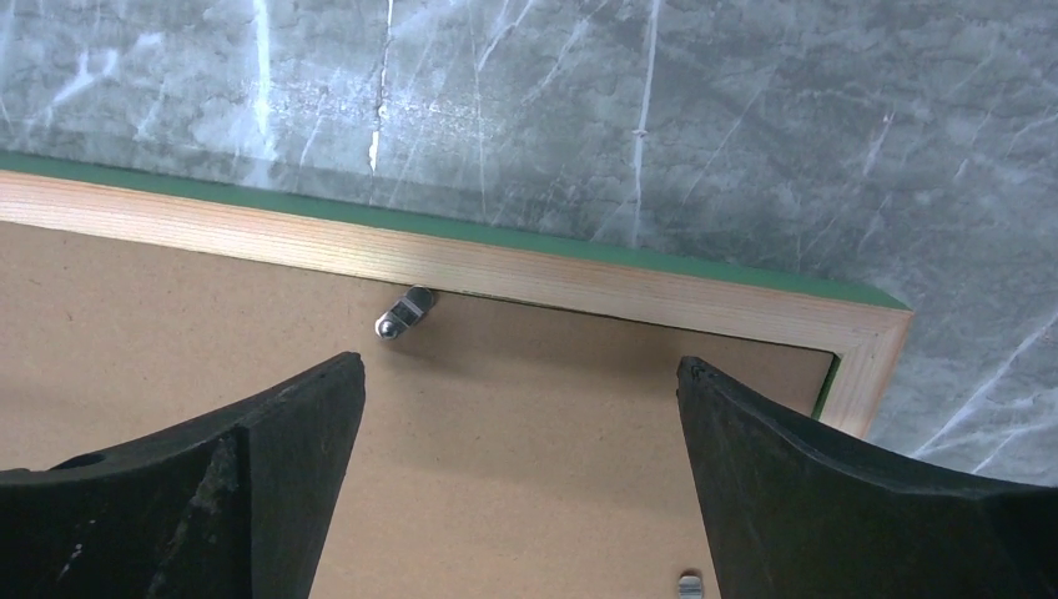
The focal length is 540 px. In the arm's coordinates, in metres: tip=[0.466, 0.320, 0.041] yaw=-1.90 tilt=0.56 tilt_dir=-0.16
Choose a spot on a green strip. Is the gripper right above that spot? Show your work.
Green strip: pixel (119, 177)
Going straight down, the gripper lands at: (524, 344)
Gap right in the image ≈ -0.121 m
Gap up in the image ≈ 0.048 m
Image right, in the arm's axes = (cos(yaw), sin(yaw)) = (cos(-1.90), sin(-1.90)) = (-0.323, -0.946)
Image up, in the arm's axes = (-sin(yaw), cos(yaw)) = (0.946, -0.323)
Move = gap right · image right + gap up · image up = -0.121 · (-0.323, -0.946) + 0.048 · (0.946, -0.323) = (0.084, 0.099) m
Goal = tip + move = (0.466, 0.320) + (0.084, 0.099) = (0.550, 0.419) m
Length of the move = √(0.084² + 0.099²) = 0.130 m
Lined up (within 0.02 m)? 0.130 ≥ 0.02, so no
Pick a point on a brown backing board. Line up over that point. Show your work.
Brown backing board: pixel (519, 489)
Going straight down, the gripper lands at: (524, 344)
Gap right in the image ≈ -0.003 m
Gap up in the image ≈ -0.056 m
Image right, in the arm's axes = (cos(yaw), sin(yaw)) = (cos(-1.90), sin(-1.90)) = (-0.323, -0.946)
Image up, in the arm's axes = (-sin(yaw), cos(yaw)) = (0.946, -0.323)
Move = gap right · image right + gap up · image up = -0.003 · (-0.323, -0.946) + (-0.056) · (0.946, -0.323) = (-0.052, 0.021) m
Goal = tip + move = (0.466, 0.320) + (-0.052, 0.021) = (0.414, 0.341) m
Length of the move = √((-0.052)² + 0.021²) = 0.056 m
Lined up before the move (within 0.02 m)? 0.056 ≥ 0.02, so no
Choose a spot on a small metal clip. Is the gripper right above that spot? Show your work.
Small metal clip: pixel (402, 317)
Going straight down, the gripper lands at: (524, 344)
Gap right in the image ≈ -0.036 m
Gap up in the image ≈ 0.009 m
Image right, in the arm's axes = (cos(yaw), sin(yaw)) = (cos(-1.90), sin(-1.90)) = (-0.323, -0.946)
Image up, in the arm's axes = (-sin(yaw), cos(yaw)) = (0.946, -0.323)
Move = gap right · image right + gap up · image up = -0.036 · (-0.323, -0.946) + 0.009 · (0.946, -0.323) = (0.020, 0.031) m
Goal = tip + move = (0.466, 0.320) + (0.020, 0.031) = (0.486, 0.351) m
Length of the move = √(0.020² + 0.031²) = 0.037 m
Lined up (within 0.02 m)? 0.037 ≥ 0.02, so no
